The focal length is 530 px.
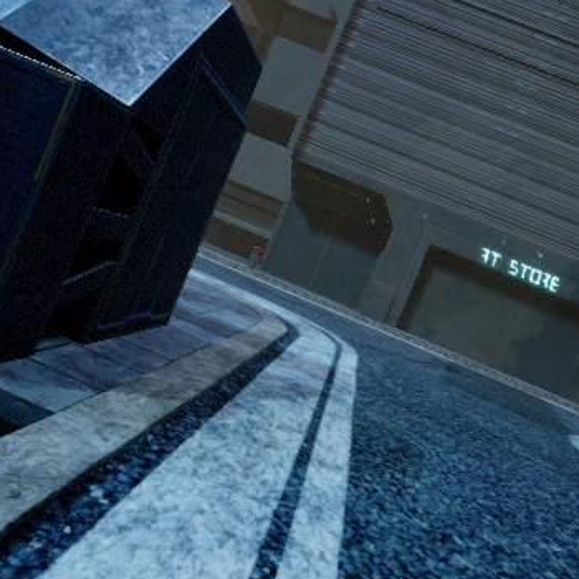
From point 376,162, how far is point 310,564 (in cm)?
1153

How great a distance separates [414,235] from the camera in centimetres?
1226

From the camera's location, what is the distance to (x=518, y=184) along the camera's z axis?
1187cm

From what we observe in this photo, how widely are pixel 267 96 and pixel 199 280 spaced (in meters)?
10.3

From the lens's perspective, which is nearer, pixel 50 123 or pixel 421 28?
pixel 50 123

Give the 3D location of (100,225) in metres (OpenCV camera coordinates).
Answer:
(-0.88, -0.31, 2.58)

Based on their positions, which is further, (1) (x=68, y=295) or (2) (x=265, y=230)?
(2) (x=265, y=230)

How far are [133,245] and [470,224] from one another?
10524 millimetres

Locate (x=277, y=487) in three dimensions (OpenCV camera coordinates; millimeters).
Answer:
(-39, 773, 2121)

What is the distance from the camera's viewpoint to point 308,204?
13.4m

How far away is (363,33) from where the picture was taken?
1232cm

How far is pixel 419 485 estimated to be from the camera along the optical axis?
9.00ft

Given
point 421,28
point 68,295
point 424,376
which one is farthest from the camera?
point 421,28

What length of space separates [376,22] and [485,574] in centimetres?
1274

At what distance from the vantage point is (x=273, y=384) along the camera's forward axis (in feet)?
11.9

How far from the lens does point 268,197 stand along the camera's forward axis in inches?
637

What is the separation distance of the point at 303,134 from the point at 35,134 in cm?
1107

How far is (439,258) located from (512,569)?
35.4ft

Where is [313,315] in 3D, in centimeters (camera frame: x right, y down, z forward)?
(43, 40, 870)

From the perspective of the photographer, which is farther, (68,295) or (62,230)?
(68,295)

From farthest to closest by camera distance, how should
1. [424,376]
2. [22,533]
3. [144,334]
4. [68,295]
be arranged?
1. [424,376]
2. [144,334]
3. [68,295]
4. [22,533]

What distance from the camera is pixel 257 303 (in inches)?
291

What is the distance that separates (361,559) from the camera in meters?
1.82
